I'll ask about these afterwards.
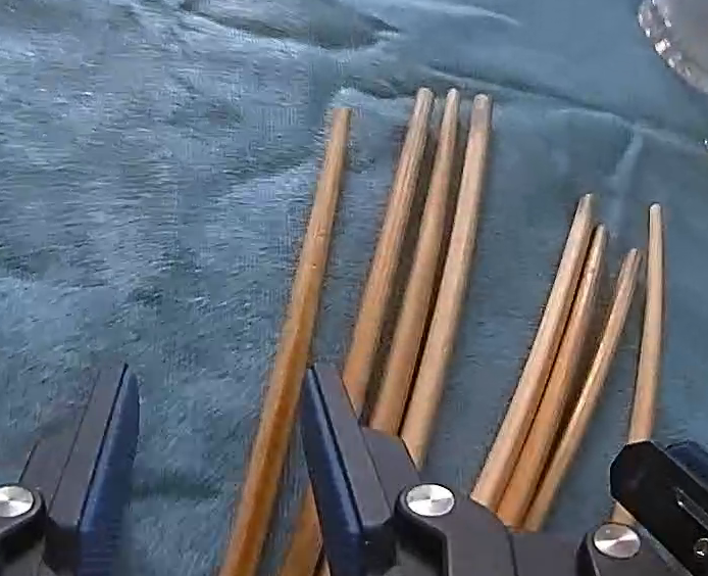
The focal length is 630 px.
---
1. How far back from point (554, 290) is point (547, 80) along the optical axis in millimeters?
61
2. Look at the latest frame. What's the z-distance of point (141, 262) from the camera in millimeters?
145
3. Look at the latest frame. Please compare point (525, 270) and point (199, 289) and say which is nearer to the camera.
point (199, 289)
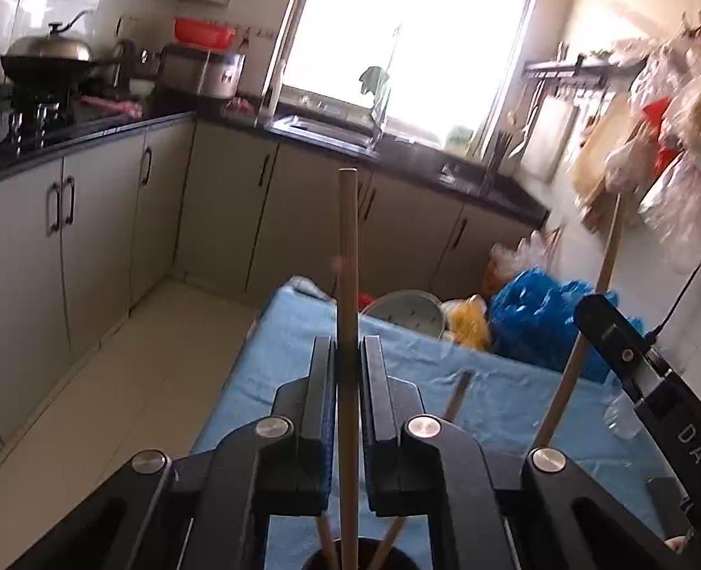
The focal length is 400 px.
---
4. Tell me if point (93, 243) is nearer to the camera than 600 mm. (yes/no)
No.
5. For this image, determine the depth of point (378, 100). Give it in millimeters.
1644
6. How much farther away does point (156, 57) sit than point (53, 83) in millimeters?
539
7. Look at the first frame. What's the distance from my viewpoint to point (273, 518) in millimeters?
134
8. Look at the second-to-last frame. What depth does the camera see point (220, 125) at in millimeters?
174
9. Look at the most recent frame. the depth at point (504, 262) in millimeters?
1324
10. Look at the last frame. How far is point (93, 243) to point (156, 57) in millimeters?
871
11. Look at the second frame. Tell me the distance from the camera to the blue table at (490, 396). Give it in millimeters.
561
